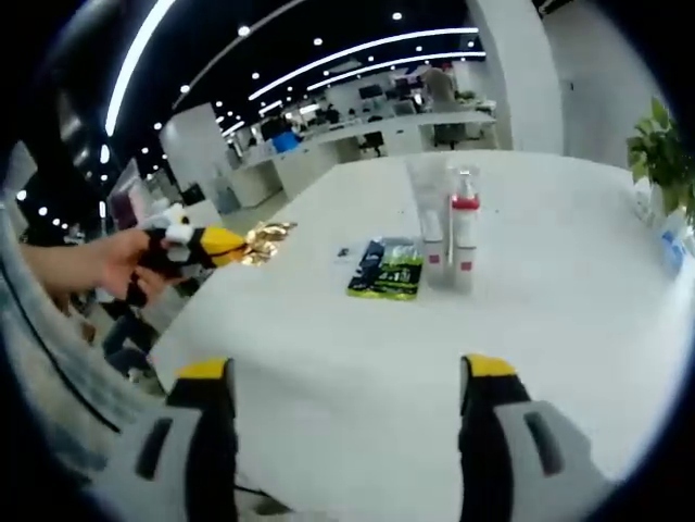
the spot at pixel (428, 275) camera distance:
13 in
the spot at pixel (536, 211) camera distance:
15 in
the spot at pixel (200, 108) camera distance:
123 in
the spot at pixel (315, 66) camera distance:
157 in
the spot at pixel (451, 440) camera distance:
6 in
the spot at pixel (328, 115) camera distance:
188 in
